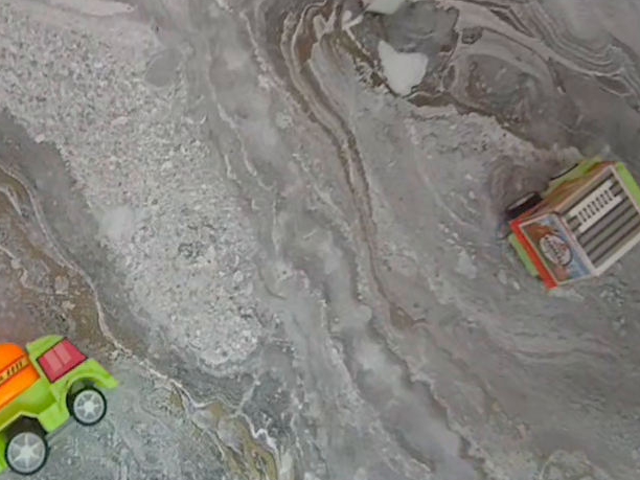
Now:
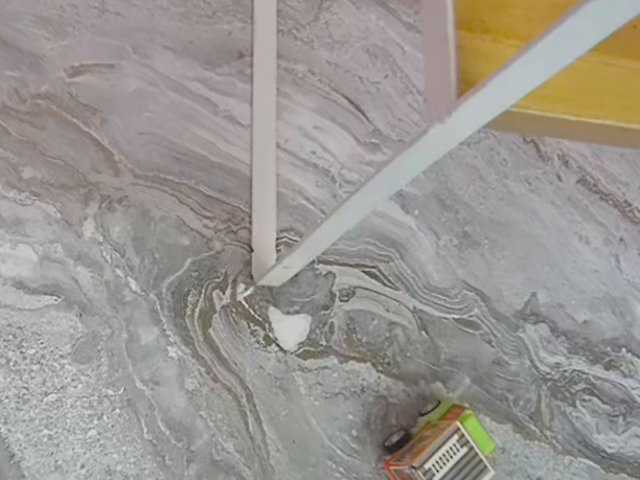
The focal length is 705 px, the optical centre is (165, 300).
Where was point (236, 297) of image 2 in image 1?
[341, 26]
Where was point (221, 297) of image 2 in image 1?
[323, 24]
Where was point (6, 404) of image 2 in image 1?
[68, 122]
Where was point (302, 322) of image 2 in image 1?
[417, 63]
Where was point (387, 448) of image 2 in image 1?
[511, 212]
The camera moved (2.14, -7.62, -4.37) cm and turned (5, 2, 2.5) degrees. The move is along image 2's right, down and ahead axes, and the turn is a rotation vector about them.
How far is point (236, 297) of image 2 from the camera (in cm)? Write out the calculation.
Match in image 1: (341, 26)
Lens distortion: small, but non-square pixels can throw off triangulation
Estimated depth ~ 32.6 cm
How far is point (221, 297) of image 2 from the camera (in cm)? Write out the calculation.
Match in image 1: (323, 24)
Lens distortion: small, but non-square pixels can throw off triangulation
Estimated depth ~ 32.4 cm
